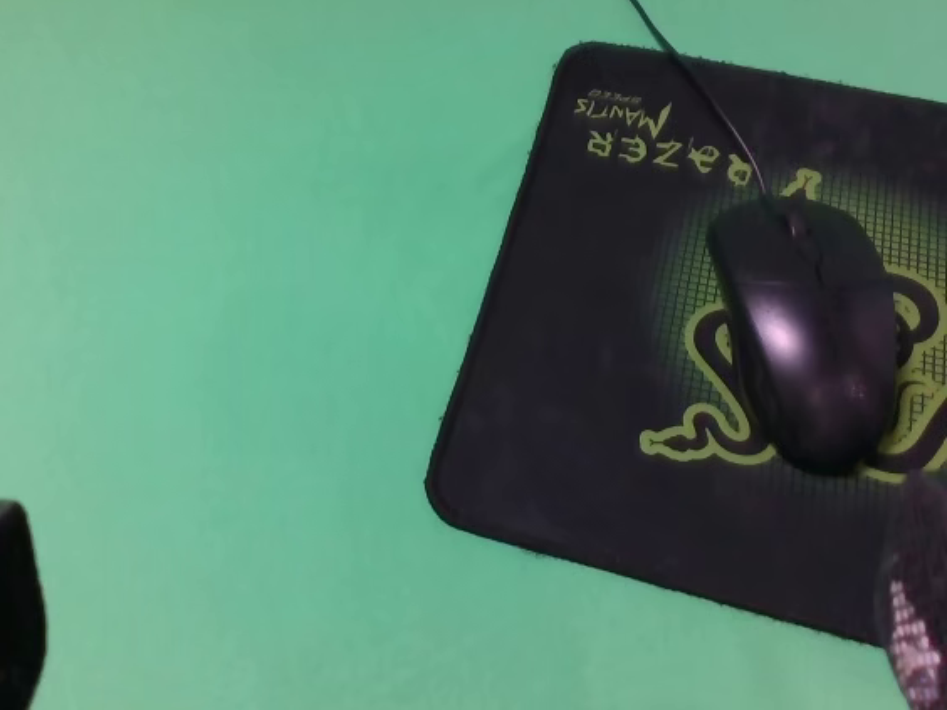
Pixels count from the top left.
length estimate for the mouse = 11cm
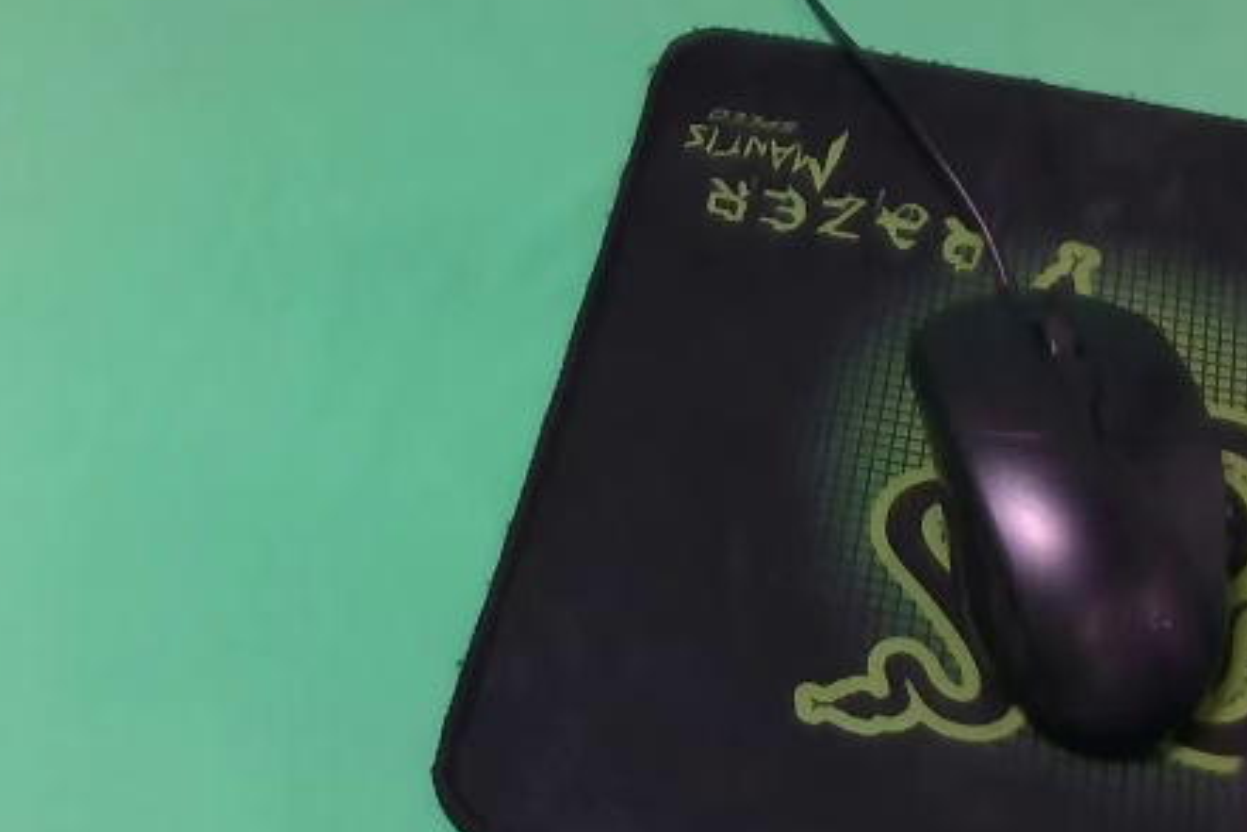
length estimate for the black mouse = 11cm
